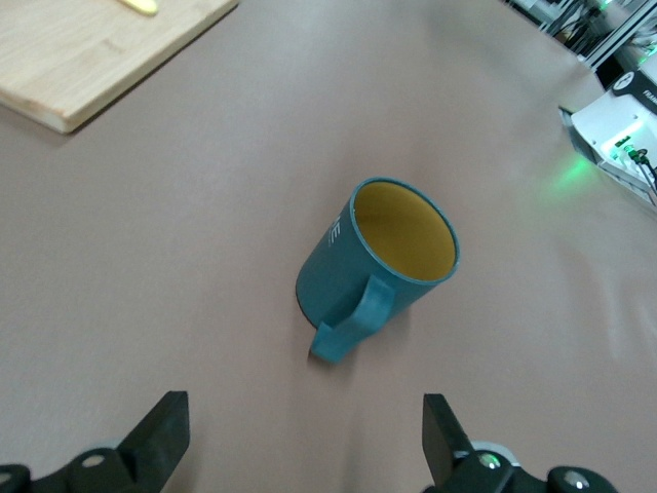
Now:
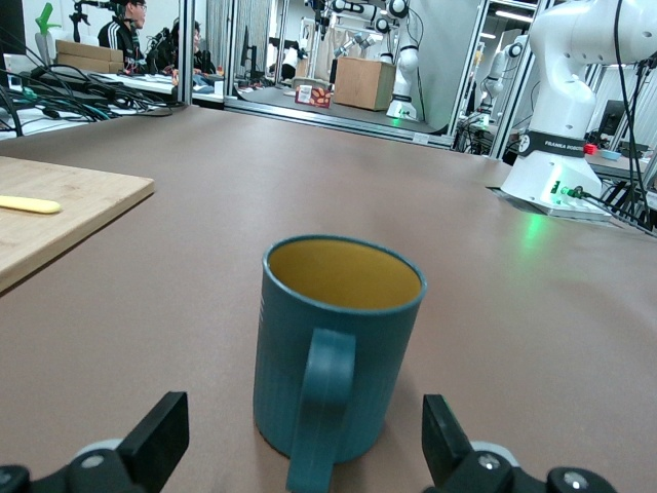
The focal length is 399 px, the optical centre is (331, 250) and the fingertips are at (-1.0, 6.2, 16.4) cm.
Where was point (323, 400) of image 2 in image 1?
[362, 325]
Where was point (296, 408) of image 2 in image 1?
[333, 305]
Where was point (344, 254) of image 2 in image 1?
[408, 201]
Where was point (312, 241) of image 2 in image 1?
[389, 184]
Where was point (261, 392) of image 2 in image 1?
[307, 276]
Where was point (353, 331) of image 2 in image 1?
[396, 287]
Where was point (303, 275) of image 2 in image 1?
[372, 211]
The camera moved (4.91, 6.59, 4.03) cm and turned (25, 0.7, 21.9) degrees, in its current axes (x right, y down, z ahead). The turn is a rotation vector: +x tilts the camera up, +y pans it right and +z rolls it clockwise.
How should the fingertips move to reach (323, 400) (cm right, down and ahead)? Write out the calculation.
In image 1: (362, 325)
Lens distortion: small
With the camera's turn undone = (362, 325) rotated by (-25, -0.7, -21.9) degrees = (431, 509)
Parallax in y = 509 − 400 = 109 px
Pixels from centre = 509 − 250 = 259 px
Depth = (focal length × move down − pixels from centre × move ahead) / parallax = (399 × 6.59 − 259 × 4.03) / 109 = (2629.41 − 1043.77) / 109 = 1585.64 / 109 = 14.5 cm
Right of the camera = (x − centre x) × depth / focal length = (323 − 331) × 14.5 / 399 = -0.3 cm
Down from the camera = (y − centre y) × depth / focal length = (400 − 250) × 14.5 / 399 = 5.5 cm
Offset = (right, down, depth) − fingertips = (-0.3, 5.5, 14.5) − (-1.0, 6.2, 16.4) = (0.7, -0.7, -1.9) cm
Would the fingertips close on that exact spot? yes
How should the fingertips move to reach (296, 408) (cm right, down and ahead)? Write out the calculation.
In image 1: (333, 305)
Lens distortion: small
With the camera's turn undone = (333, 305) rotated by (-25, -0.7, -21.9) degrees = (389, 497)
Parallax in x = 389 − 296 = 93 px
Pixels from centre = 389 − 331 = 58 px
Depth = (focal length × move right − pixels from centre × move ahead) / parallax = (399 × 4.91 − 58 × 4.03) / 93 = (1959.09 − 233.74) / 93 = 1725.35 / 93 = 18.6 cm
Right of the camera = (x − centre x) × depth / focal length = (296 − 331) × 18.6 / 399 = -1.6 cm
Down from the camera = (y − centre y) × depth / focal length = (408 − 250) × 18.6 / 399 = 7.4 cm
Offset = (right, down, depth) − fingertips = (-1.6, 7.4, 18.6) − (-1.0, 6.2, 16.4) = (-0.6, 1.2, 2.2) cm
Would the fingertips close on that exact spot? no
